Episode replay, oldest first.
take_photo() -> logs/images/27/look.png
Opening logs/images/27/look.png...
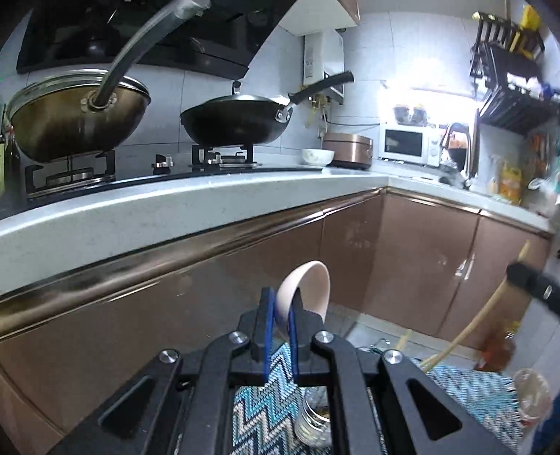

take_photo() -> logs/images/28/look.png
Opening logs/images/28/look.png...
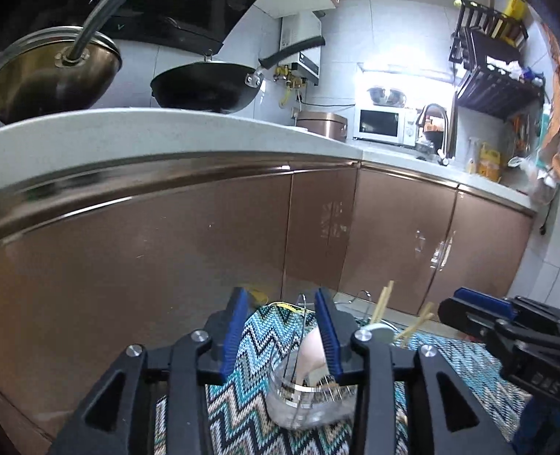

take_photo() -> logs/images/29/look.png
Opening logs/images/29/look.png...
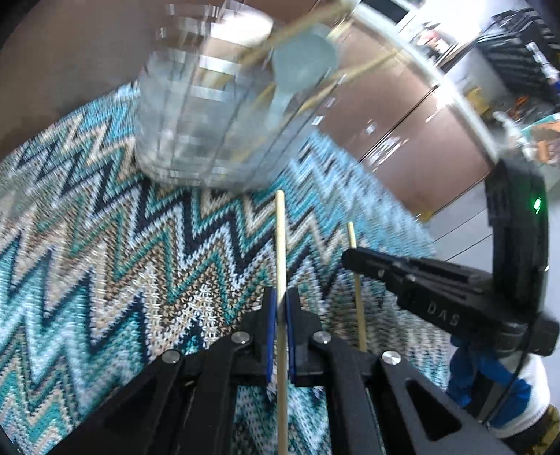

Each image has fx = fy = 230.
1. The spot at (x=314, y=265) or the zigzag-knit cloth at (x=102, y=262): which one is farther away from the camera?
the spot at (x=314, y=265)
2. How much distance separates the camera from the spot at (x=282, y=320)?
about 10.7 centimeters
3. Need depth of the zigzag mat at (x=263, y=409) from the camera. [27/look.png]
about 27.9 centimeters
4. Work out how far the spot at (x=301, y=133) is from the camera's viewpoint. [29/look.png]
about 15.8 centimeters
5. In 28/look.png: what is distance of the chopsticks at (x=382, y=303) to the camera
about 22.7 centimeters
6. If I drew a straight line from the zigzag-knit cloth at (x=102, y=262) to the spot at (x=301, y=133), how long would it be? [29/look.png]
about 16.9 centimeters
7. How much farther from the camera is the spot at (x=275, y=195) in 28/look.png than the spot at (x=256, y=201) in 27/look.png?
11.8 centimeters
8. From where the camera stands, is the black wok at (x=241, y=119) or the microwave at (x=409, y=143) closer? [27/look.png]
the black wok
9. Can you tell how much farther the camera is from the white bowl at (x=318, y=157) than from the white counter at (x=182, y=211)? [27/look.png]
about 94.4 centimeters
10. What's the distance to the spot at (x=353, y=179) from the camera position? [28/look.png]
about 87.2 centimeters
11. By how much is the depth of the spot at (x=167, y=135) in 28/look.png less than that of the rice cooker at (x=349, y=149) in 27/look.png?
103.7 centimeters
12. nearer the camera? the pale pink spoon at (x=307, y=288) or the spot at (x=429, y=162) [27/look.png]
the pale pink spoon at (x=307, y=288)
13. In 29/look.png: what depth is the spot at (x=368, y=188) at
about 34.2 centimeters
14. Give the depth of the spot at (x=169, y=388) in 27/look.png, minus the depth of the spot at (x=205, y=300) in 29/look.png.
-8.9 centimeters
